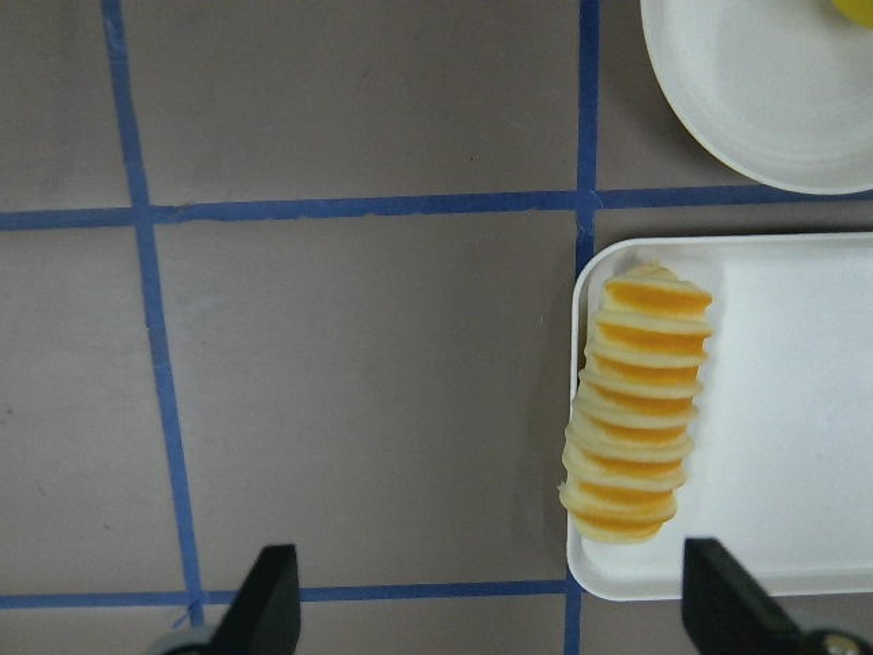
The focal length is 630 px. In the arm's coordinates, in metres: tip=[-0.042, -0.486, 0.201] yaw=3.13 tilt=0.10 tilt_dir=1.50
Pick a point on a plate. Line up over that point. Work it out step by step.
Plate: pixel (765, 78)
Spot straight below the gripper: (463, 361)
Error right in the picture ≈ 0.154 m
Error up in the picture ≈ 0.148 m
Picture right, in the arm's axes = (cos(yaw), sin(yaw)) = (cos(3.13), sin(3.13)) = (-1.000, 0.012)
Picture up, in the arm's axes = (-sin(yaw), cos(yaw)) = (-0.012, -1.000)
Move = error right * picture right + error up * picture up = 0.154 * (-1.000, 0.012) + 0.148 * (-0.012, -1.000) = (-0.156, -0.146) m
Goal = tip + move = (-0.042, -0.486) + (-0.156, -0.146) = (-0.198, -0.632) m
Distance to move = sqrt((-0.156)^2 + (-0.146)^2) = 0.214 m
Already lined up (within 0.02 m)? 0.214 >= 0.02, so no
